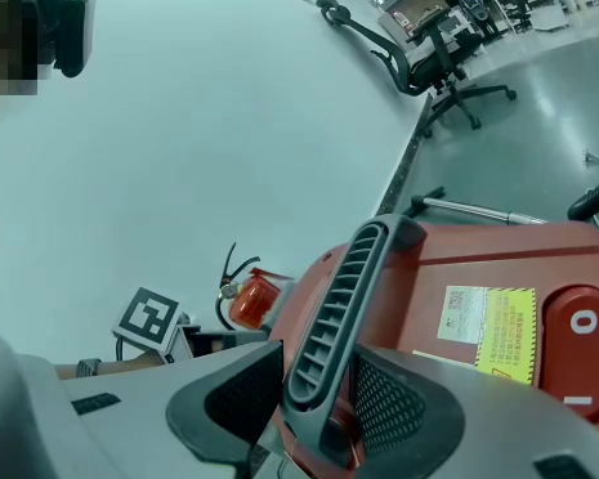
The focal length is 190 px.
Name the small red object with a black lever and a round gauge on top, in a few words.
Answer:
a fire extinguisher
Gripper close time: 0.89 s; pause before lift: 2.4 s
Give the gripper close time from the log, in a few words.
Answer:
0.89 s
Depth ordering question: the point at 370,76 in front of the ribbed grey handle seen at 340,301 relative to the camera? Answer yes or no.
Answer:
No.
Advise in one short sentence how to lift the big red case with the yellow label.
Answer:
Grip the ribbed grey handle firmly around its middle and lift slowly, as the case may be heavy.
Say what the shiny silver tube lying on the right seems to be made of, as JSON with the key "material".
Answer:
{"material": "metal"}
